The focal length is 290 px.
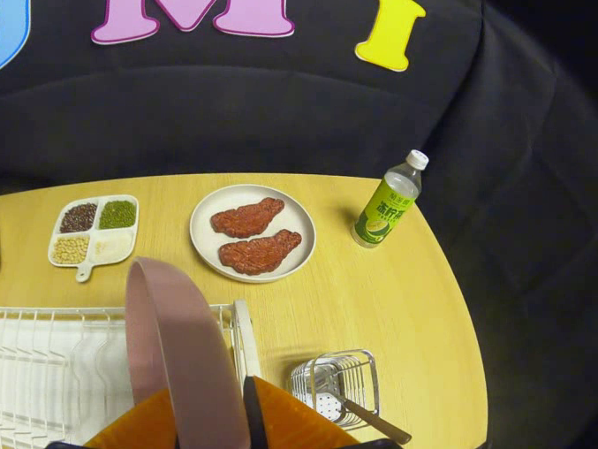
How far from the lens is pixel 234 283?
0.41m

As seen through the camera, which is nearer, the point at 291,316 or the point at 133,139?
the point at 291,316

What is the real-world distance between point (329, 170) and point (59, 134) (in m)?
0.67

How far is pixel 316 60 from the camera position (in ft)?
1.67

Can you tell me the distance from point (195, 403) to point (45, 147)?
2.116 feet

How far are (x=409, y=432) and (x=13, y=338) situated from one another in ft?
2.02

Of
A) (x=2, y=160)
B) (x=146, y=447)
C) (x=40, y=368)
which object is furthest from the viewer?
(x=2, y=160)

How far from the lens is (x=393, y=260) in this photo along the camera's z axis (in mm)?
534

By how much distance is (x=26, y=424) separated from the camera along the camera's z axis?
0.15 m

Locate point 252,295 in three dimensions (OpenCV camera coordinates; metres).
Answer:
(-0.066, 0.118, 0.405)

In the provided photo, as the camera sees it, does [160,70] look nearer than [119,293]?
No

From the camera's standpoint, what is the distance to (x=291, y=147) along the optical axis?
680 millimetres

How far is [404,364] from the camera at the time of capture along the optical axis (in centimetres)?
39.1

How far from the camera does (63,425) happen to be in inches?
6.77

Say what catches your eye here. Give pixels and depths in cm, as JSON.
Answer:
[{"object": "pink plate", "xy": [182, 352], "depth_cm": 8.8}, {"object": "spoon", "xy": [372, 421], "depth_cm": 22.2}, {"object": "basket", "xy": [336, 383], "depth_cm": 32.0}]

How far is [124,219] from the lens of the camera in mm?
426

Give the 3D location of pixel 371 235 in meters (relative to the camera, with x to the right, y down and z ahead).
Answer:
(0.130, 0.019, 0.507)

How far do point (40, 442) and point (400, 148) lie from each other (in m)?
1.08
